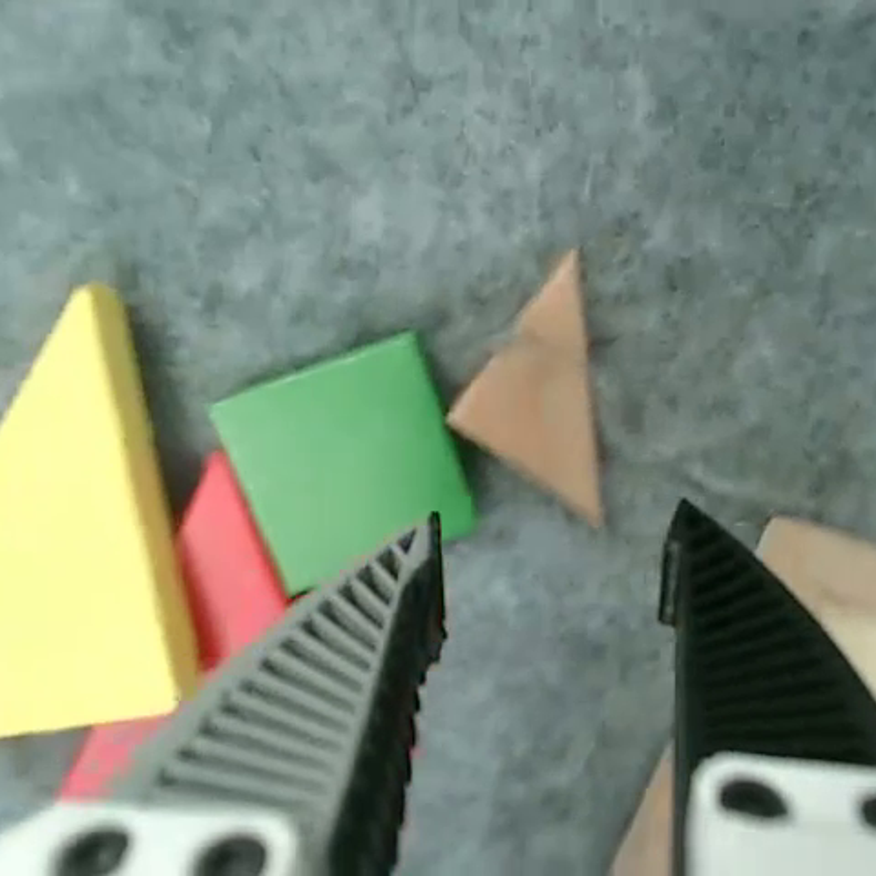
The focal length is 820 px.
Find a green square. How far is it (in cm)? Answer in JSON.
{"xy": [344, 457], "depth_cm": 14.0}
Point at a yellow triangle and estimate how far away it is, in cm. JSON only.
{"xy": [55, 548], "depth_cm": 13.3}
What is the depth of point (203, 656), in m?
0.15
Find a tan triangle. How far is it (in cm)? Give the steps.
Location: (539, 402)
Edge pixels: (454, 399), (589, 387)
Size in the image = sqrt((589 - 454)^2 + (399 - 387)^2) = 136 px
Physical size ≈ 2.5 cm
Distance = focal length * physical size / size in the image = 820 * 2.5 / 136 = 15.1 cm
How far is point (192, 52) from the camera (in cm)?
13.2
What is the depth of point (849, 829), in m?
0.07
